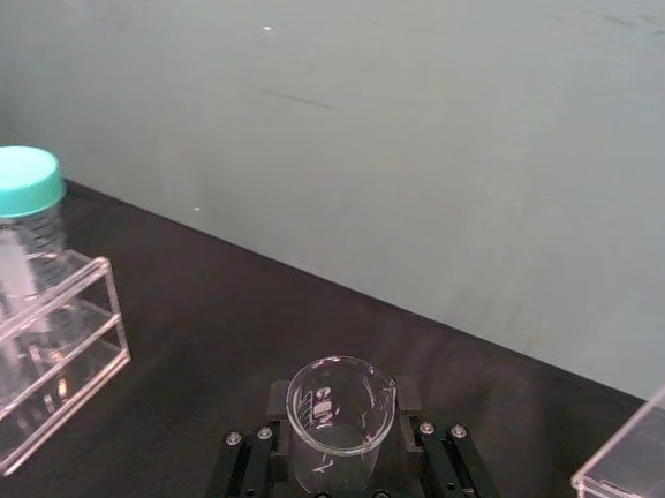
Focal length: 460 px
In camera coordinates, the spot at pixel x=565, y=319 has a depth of seventy-one centimetres.
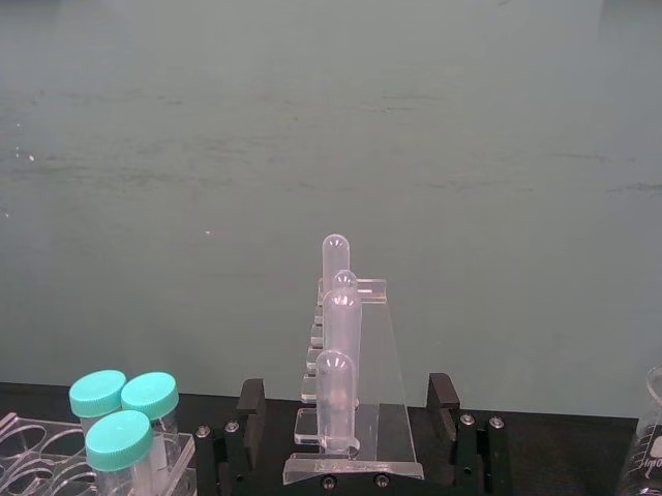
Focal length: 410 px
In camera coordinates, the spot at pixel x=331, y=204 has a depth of seventy-two centimetres.
